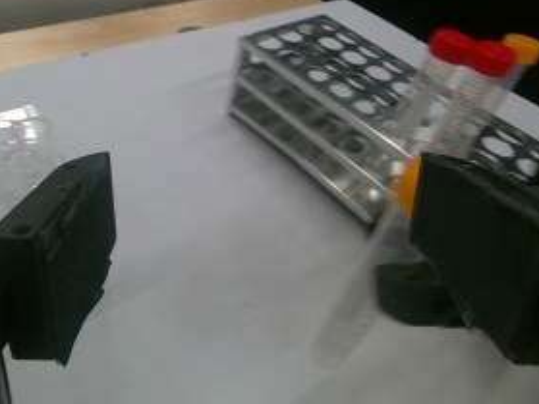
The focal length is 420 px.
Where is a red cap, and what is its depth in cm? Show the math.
Position in the image: (449, 43)
Edges: (432, 38), (468, 53)
Apparent span = sqrt((468 - 432)^2 + (53 - 38)^2) = 39 px
Real span ≈ 1.9 cm
Distance = focal length * real span / apparent span = 420 * 1.9 / 39 = 20.5 cm
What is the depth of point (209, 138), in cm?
34.2
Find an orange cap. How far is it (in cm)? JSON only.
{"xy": [528, 49], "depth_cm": 24.6}
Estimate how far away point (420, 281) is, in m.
0.12
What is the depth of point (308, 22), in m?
0.35
